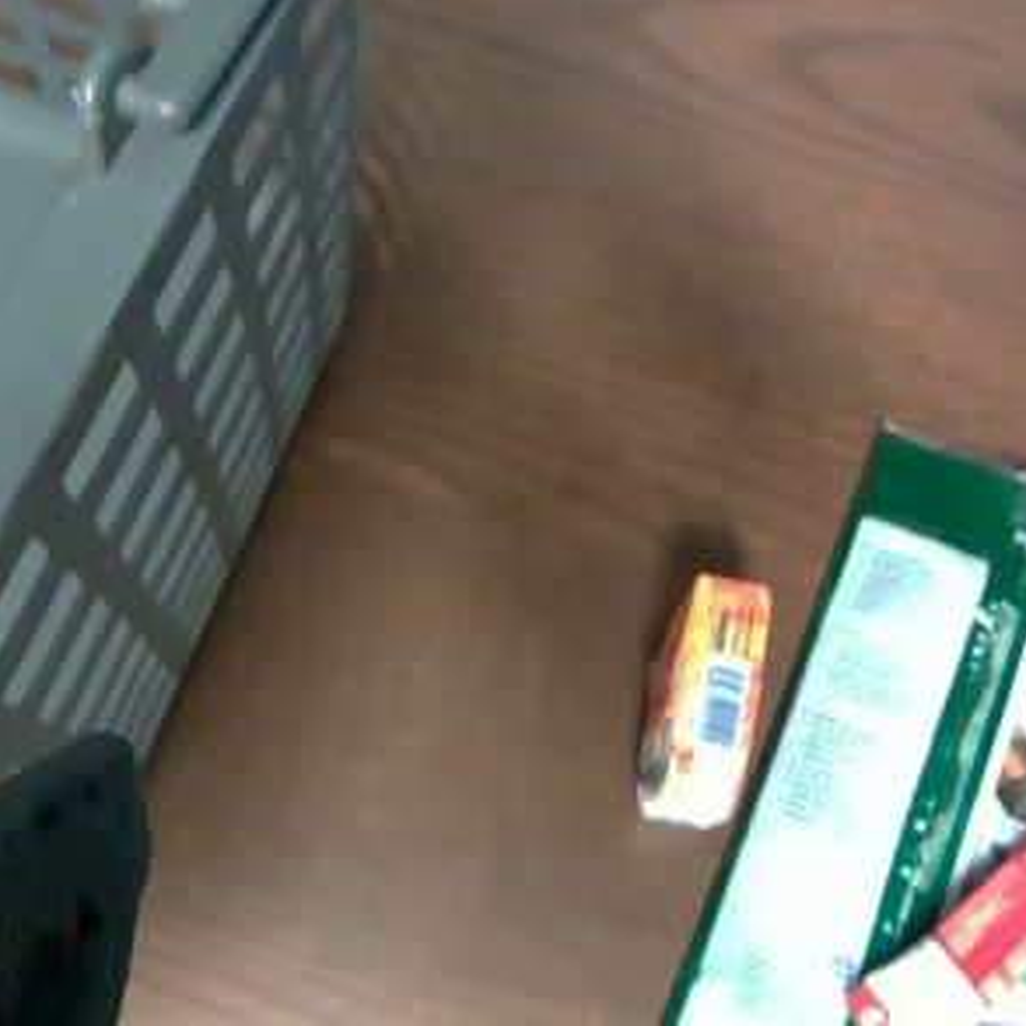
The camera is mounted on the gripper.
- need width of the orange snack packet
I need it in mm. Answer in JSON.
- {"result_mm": 34}
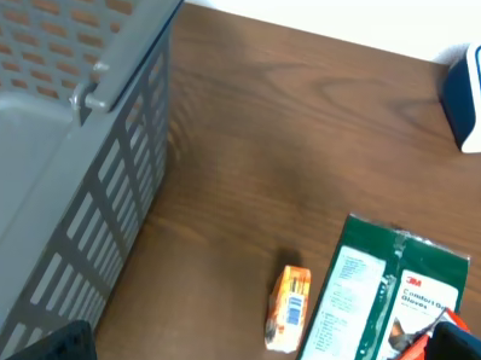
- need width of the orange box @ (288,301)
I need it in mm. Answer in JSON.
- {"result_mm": 35}
